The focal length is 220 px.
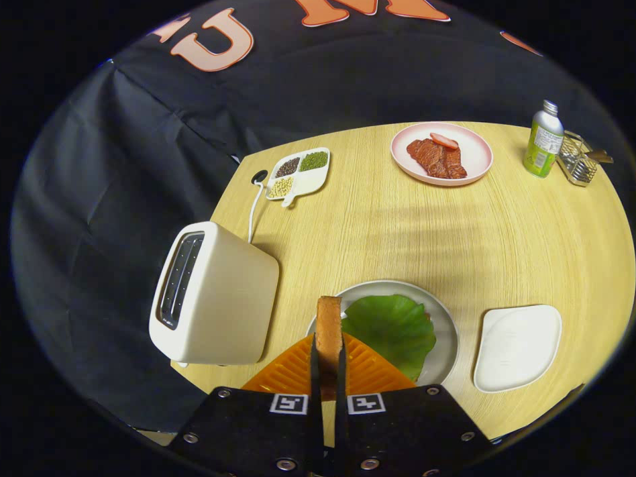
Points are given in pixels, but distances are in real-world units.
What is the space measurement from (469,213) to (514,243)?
0.307 feet

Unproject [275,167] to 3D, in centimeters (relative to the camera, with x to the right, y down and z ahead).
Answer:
(-11.3, -21.5, 54.6)

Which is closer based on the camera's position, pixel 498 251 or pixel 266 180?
pixel 498 251

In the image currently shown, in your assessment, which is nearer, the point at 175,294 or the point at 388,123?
the point at 175,294

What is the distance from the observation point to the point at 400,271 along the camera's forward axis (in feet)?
0.951

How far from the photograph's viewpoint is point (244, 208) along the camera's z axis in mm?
535

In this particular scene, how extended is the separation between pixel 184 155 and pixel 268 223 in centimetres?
66.3

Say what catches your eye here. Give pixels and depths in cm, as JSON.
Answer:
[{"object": "leafy greens", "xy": [394, 330], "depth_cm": 23.0}, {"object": "bread slice", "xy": [329, 327], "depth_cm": 12.0}, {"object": "round grey plate", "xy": [449, 333], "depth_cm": 20.2}]

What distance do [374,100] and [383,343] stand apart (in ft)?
2.159

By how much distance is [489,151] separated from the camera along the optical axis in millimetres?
287

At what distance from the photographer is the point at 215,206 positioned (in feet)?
3.120

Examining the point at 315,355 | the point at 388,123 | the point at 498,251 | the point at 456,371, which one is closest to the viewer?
the point at 315,355

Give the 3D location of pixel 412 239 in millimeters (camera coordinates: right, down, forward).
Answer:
(141, 0, 307)

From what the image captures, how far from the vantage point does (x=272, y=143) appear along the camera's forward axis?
2.815ft

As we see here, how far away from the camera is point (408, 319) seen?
0.231m

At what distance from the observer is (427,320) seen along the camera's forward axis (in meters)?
0.223

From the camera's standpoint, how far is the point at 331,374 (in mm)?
97

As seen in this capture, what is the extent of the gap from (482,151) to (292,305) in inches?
19.12
